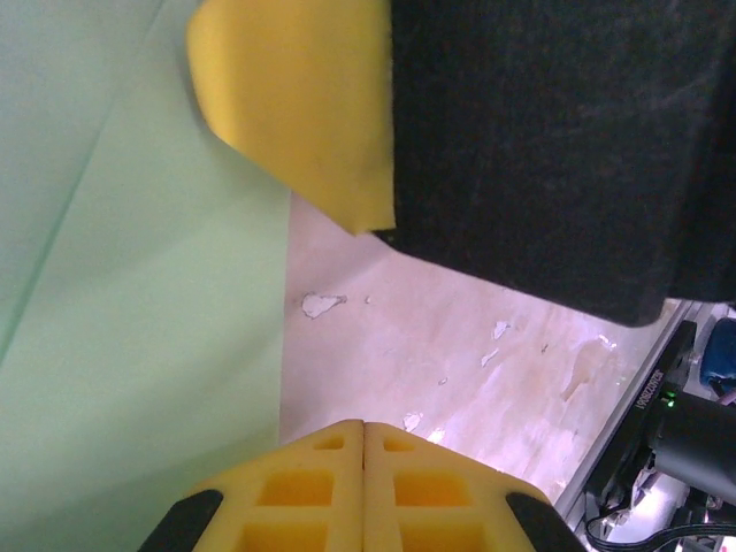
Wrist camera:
Estimate the camera's range to the point at (286,248). I need it in cm.
=> about 8.8cm
Compute the depth of the point at (177,262) in camera coordinates. I need it in cm.
=> about 7.4cm
The point at (196,451) is less than 10cm from camera, true? Answer yes or no.
=> yes
How far does the point at (480,492) lie from the point of view of this shot? I need it in cm.
=> about 6.4cm
Tell me the distance from the viewpoint to the point at (492,165). I need it in cm.
=> about 4.6cm
Less than 5cm between the lens and the point at (104,208)? Answer yes or no.
=> no
How far is the point at (396,330) from me, looking through this camera? I need it in cm.
=> about 11.7cm
